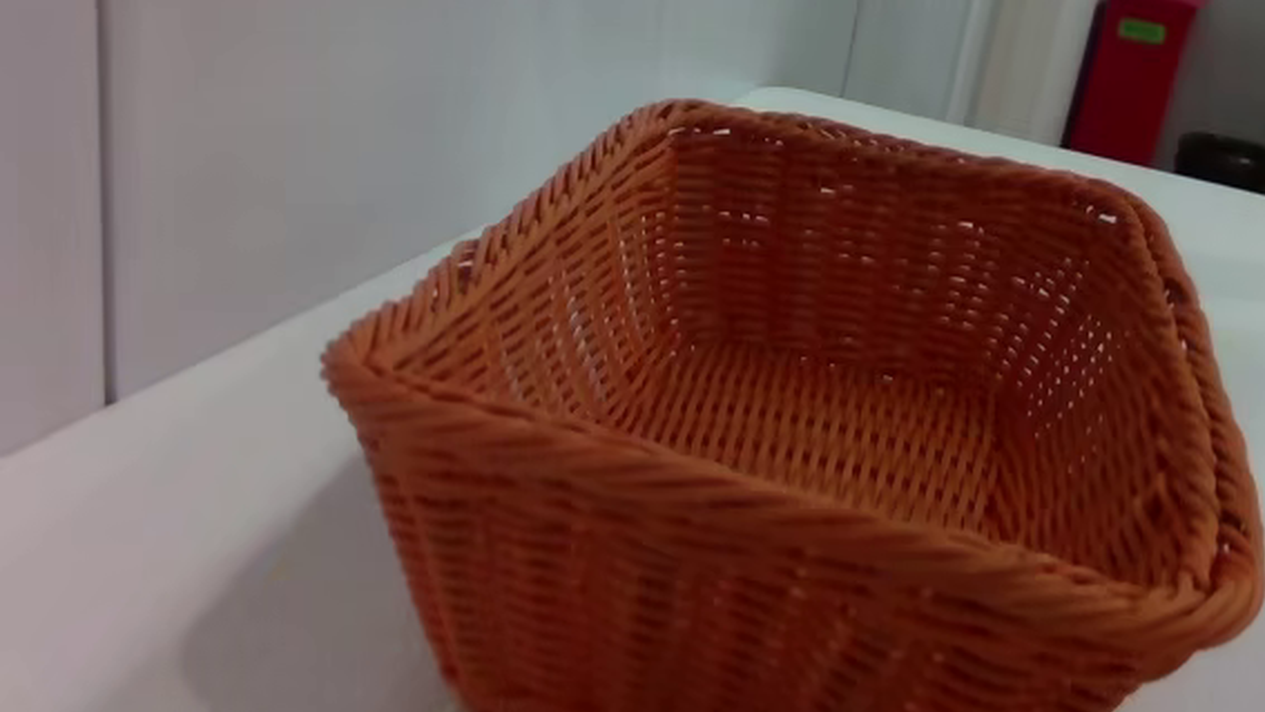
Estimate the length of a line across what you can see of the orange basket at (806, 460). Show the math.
Actual size ≈ 20.4 cm
Edges: (362, 447), (1243, 447)
Size in the image = 1243 − 362 = 881 px
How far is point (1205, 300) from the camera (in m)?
0.683
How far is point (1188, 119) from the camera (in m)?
2.763
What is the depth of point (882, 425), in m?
0.478
